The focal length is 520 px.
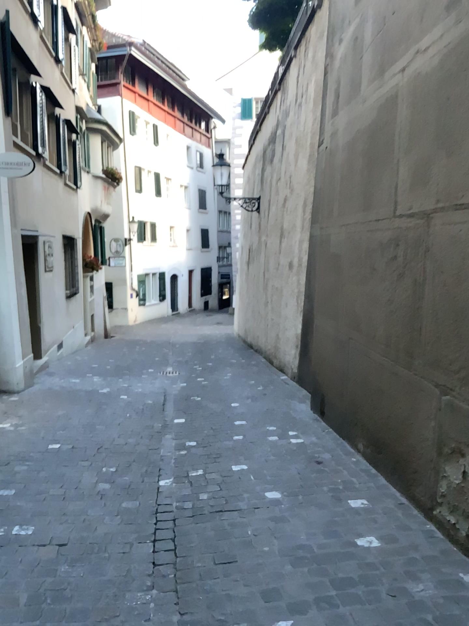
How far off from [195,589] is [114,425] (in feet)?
8.73

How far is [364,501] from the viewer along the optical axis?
9.79ft

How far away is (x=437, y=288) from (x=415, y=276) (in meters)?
0.27

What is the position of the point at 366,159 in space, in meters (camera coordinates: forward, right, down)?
(3.80, 0.97, -1.07)

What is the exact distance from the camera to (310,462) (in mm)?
3695

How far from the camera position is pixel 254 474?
348cm

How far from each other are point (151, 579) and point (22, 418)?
2874 millimetres

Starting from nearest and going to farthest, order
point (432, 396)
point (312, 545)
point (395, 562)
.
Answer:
point (395, 562) → point (312, 545) → point (432, 396)

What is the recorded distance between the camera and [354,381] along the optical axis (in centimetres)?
402

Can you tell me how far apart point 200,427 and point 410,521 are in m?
2.29

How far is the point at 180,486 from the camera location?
10.8 feet

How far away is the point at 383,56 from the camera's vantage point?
3523mm

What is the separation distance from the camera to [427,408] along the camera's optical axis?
278 centimetres

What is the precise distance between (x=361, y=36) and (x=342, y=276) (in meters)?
1.86

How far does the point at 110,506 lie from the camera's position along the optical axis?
3.00 meters

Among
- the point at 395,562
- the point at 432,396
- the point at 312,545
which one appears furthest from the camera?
the point at 432,396

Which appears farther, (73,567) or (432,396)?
(432,396)

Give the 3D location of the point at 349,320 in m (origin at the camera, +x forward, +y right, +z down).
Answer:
(4.13, 0.92, 0.11)

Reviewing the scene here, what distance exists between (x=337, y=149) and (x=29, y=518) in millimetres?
3613

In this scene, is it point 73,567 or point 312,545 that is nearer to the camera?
point 73,567

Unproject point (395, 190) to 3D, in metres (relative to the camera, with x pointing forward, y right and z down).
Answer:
(3.25, 1.01, -0.72)

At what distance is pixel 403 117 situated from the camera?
314 cm
